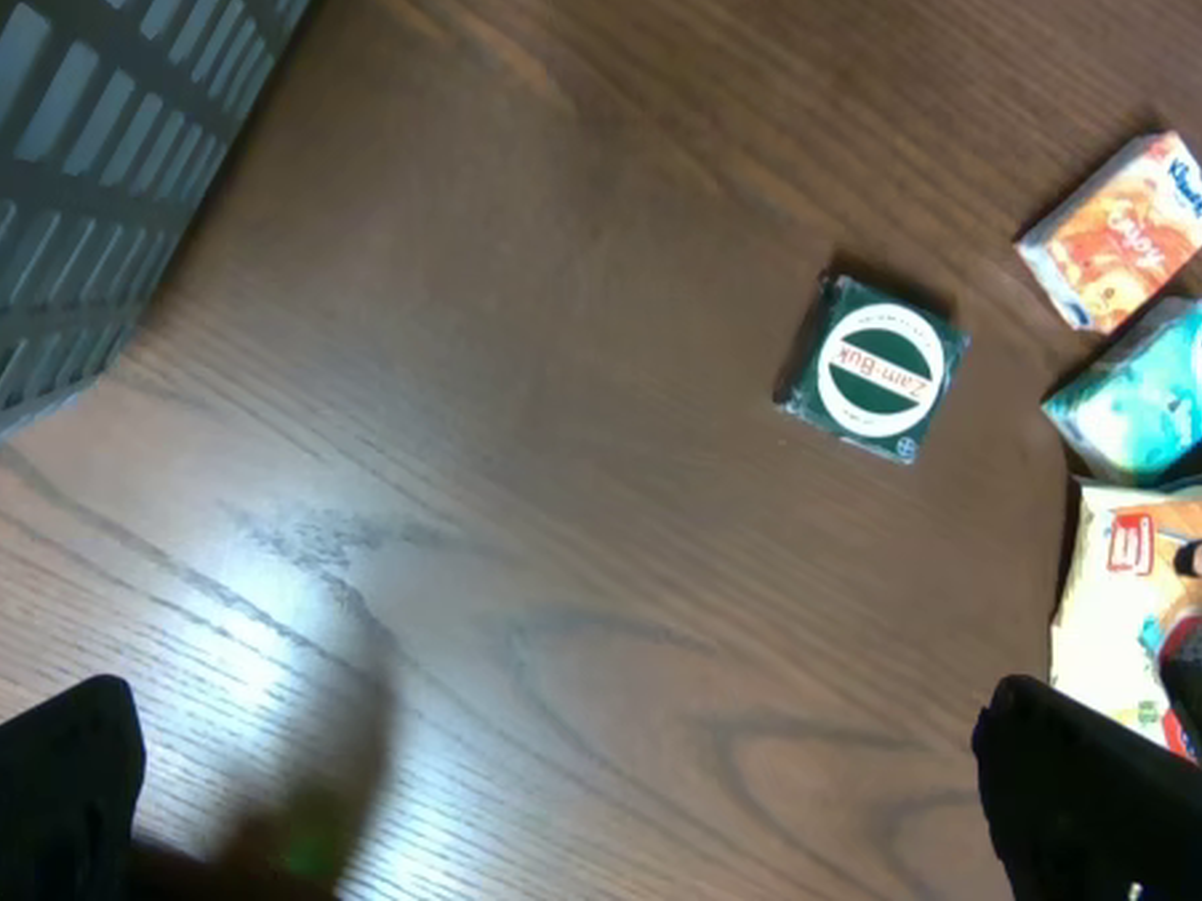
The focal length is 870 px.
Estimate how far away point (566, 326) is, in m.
0.38
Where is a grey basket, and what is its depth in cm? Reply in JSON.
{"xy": [51, 70], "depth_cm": 17.5}
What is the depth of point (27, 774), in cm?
7.6
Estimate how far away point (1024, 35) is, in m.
0.38
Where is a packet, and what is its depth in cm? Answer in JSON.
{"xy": [1195, 555], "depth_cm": 39.0}
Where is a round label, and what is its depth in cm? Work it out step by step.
Location: (880, 355)
Edge pixels: (880, 305), (880, 435)
Span in pixels = 435 − 305 = 130 px
Real span ≈ 5.5 cm
Distance = focal length × real span ÷ span in pixels = 870 × 5.5 ÷ 130 = 36.8 cm
